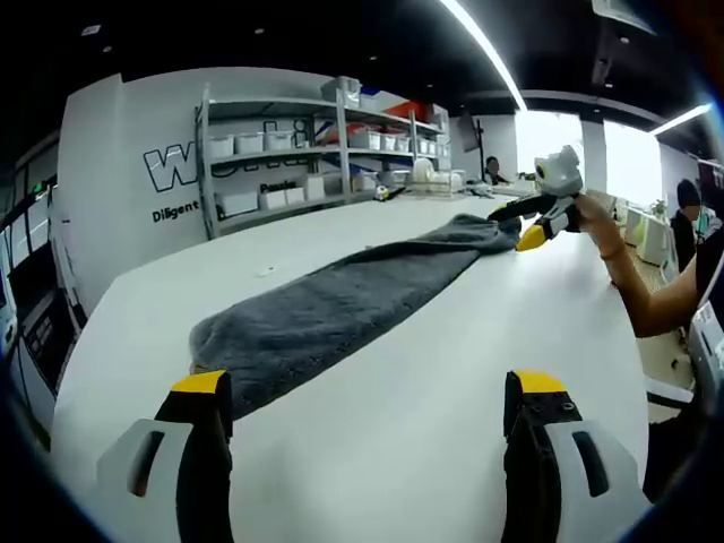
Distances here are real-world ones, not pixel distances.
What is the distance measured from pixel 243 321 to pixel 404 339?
0.17m

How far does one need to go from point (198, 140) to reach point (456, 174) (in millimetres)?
2439

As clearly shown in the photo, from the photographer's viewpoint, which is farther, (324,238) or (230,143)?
(230,143)

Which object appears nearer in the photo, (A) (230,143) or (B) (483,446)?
(B) (483,446)

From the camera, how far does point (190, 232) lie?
6.440 feet

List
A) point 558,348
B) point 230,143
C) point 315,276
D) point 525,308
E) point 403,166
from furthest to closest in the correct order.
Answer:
1. point 403,166
2. point 230,143
3. point 315,276
4. point 525,308
5. point 558,348

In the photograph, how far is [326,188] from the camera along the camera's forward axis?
2917 mm

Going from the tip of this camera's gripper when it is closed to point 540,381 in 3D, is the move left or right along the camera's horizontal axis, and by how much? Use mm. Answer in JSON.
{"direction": "right", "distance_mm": 85}

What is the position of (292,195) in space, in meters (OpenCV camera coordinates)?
(-0.805, -0.829, 2.433)

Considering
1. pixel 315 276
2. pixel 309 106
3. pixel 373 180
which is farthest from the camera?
pixel 373 180

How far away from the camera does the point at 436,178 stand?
4.199 feet

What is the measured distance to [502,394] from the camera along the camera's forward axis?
0.15 m

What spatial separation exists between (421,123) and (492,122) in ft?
8.86

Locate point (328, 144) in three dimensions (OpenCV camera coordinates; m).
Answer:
(-0.513, -1.721, 2.900)

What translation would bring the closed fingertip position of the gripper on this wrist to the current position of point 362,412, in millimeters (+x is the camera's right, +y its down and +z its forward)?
(0, 51, 28)

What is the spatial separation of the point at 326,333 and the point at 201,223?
8.311 ft

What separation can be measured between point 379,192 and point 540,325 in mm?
1285

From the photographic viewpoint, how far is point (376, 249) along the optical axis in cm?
40.9

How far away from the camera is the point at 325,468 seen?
10.9 centimetres

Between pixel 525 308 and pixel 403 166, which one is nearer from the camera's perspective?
pixel 525 308

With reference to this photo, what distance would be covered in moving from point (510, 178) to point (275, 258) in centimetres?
598.5

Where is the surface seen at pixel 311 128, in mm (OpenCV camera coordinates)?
(-722, -1880, 2698)

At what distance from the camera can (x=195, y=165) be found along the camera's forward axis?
5.984ft

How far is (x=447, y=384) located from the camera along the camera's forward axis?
16.8 cm

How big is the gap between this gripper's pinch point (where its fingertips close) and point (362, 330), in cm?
10.8

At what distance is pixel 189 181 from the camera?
182.6cm

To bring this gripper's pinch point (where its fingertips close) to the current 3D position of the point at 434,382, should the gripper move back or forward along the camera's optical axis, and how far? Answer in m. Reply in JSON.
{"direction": "forward", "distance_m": 0.047}
